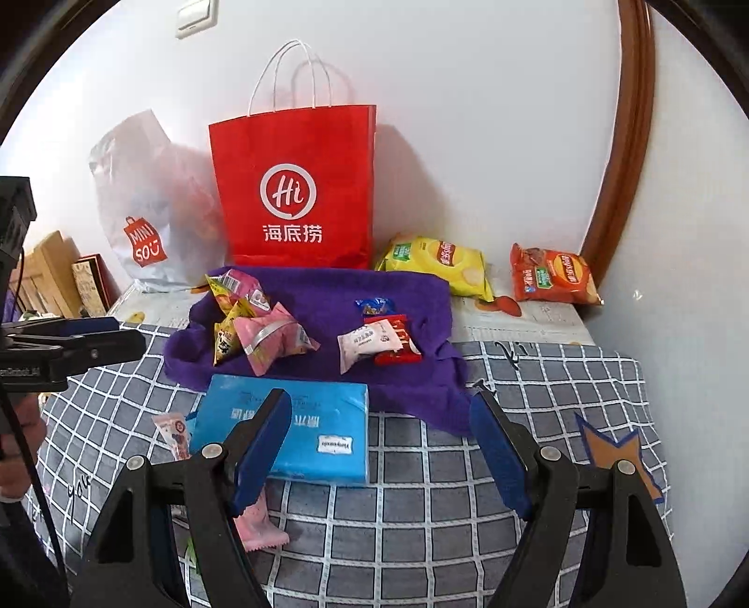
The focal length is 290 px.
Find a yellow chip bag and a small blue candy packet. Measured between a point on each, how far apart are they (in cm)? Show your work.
Yellow chip bag: at (456, 264), depth ~ 44.8 cm
Small blue candy packet: at (373, 307), depth ~ 38.5 cm
Gap across the image ~ 15.0 cm
Depth gap = 44.8 - 38.5 = 6.3 cm
Straight-line distance = sqrt(gap across the image**2 + depth gap**2) = sqrt(15.0**2 + 6.3**2) = 16.3 cm
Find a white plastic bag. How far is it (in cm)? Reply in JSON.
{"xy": [162, 220], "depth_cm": 32.7}
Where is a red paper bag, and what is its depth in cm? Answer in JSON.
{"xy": [292, 171], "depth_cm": 33.5}
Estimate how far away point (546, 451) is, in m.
0.069
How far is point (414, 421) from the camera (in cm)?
28.2
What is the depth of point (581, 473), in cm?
6.1
